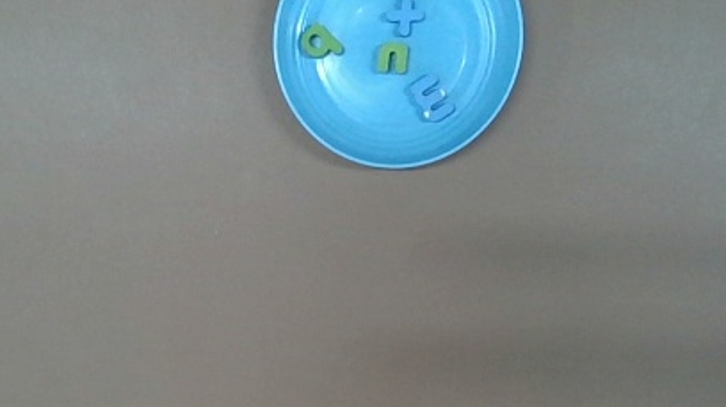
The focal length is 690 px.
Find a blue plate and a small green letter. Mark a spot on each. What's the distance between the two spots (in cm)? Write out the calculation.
Blue plate: pixel (399, 23), depth ≈ 56.6 cm
Small green letter: pixel (317, 41), depth ≈ 56.8 cm
Difference in the image plane ≈ 6.9 cm
Depth difference = 56.8 - 56.6 = 0.2 cm
Total distance = √(difference in the image plane² + depth difference²) = √(6.9² + 0.2²) = 6.9 cm
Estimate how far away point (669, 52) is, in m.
0.566
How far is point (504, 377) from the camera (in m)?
0.633
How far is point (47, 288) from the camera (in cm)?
63.4
